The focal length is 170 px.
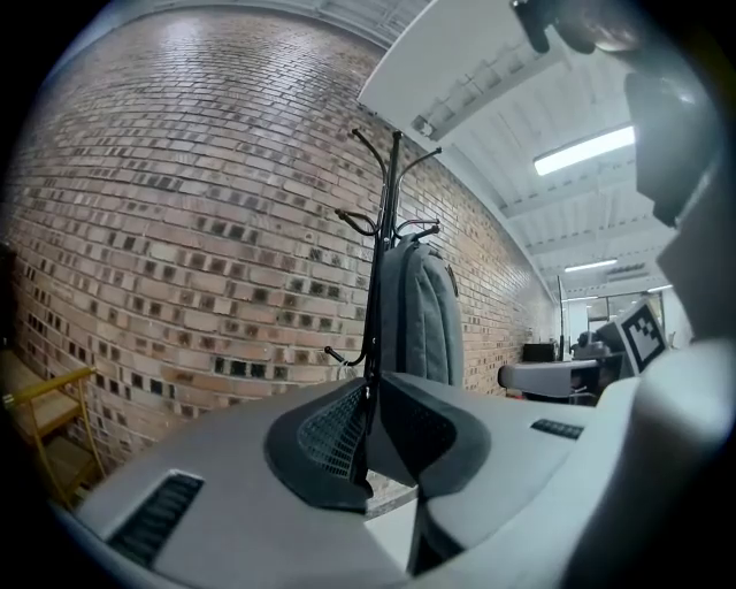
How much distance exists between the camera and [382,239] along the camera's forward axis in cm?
41.9

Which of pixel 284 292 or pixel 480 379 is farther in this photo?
pixel 480 379

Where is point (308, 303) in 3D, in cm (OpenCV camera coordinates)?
(-20.5, 3.2, 56.5)

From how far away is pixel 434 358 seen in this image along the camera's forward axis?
21.3 cm

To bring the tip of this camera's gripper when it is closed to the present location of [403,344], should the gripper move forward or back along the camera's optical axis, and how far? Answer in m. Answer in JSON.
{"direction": "forward", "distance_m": 0.113}

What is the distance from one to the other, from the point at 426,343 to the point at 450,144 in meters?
1.755

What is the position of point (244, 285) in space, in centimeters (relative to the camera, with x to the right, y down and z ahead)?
(-38.2, -2.4, 46.3)

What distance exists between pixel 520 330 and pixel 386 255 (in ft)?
8.595

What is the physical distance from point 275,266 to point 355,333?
0.370 meters

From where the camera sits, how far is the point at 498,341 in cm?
139.5

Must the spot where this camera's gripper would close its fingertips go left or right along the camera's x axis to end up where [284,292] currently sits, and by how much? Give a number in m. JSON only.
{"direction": "left", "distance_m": 0.282}

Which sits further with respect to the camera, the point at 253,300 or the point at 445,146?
the point at 445,146

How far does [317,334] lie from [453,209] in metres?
1.239

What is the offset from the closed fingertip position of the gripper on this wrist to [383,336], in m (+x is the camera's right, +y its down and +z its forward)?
(0.012, 0.007, 0.130)

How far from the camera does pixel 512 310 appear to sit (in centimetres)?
169.6

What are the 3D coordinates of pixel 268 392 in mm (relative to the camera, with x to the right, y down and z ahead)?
(-320, 315, 461)

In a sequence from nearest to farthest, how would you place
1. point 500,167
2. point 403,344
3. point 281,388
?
1. point 403,344
2. point 281,388
3. point 500,167

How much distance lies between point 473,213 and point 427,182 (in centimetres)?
63.2

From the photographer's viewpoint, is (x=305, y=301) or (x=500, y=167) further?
(x=500, y=167)

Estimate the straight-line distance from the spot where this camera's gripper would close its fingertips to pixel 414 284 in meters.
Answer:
0.152

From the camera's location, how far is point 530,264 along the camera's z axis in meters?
2.663

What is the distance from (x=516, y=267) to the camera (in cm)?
197.6

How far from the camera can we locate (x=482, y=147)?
1.240m

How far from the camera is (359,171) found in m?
0.730

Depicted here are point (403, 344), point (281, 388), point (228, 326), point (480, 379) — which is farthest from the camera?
point (480, 379)

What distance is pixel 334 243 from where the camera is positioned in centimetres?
63.4

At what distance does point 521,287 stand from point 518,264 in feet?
1.109
